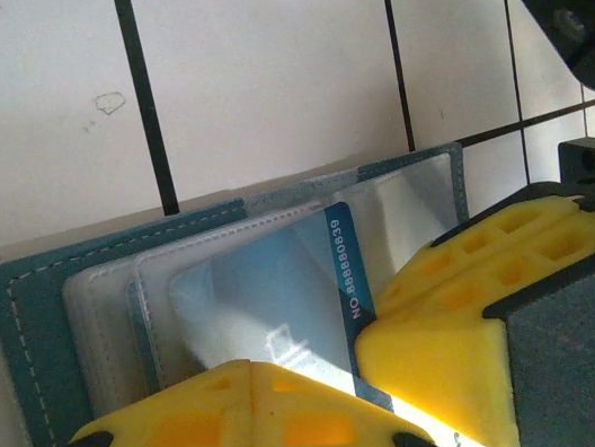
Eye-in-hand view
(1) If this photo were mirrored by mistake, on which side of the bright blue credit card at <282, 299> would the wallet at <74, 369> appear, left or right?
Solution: right
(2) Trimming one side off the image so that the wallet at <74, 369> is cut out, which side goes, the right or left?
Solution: left
